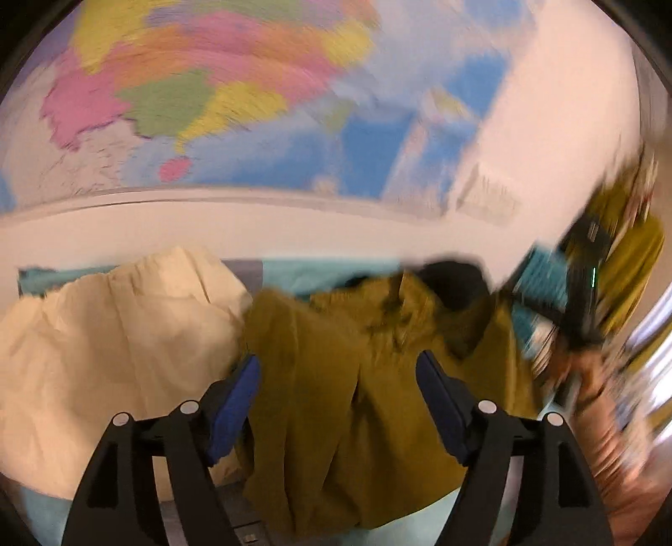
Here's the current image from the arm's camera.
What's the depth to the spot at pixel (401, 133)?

29.0 cm.

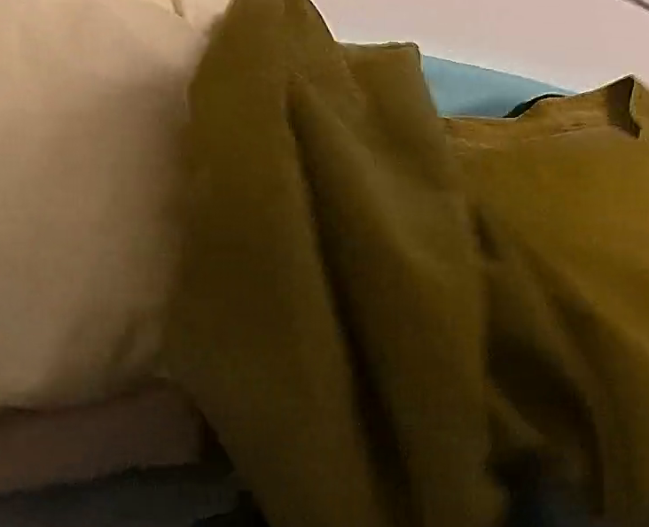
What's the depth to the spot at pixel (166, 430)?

13.1 cm.

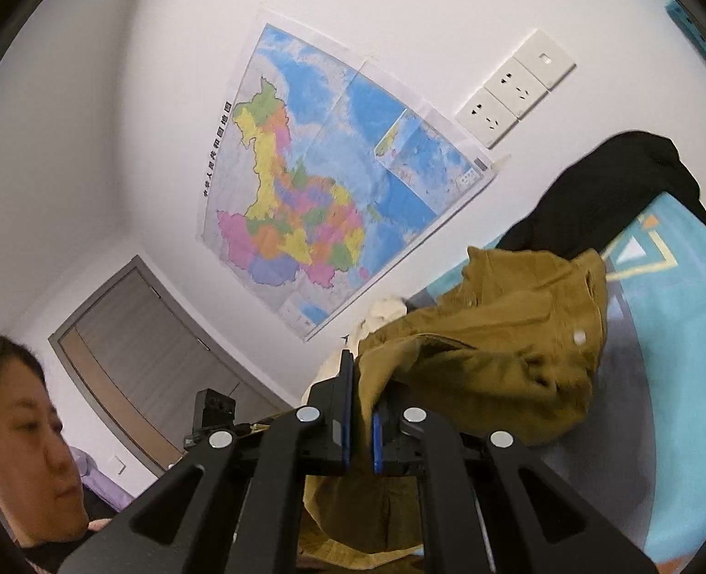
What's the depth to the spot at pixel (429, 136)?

50.4 cm.

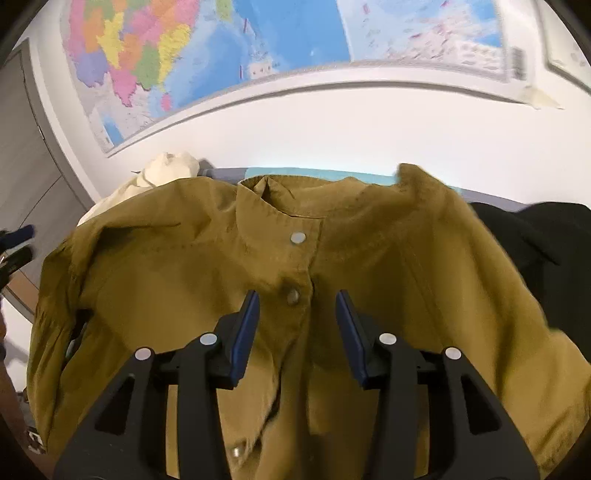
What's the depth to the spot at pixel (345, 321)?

9.2 cm.

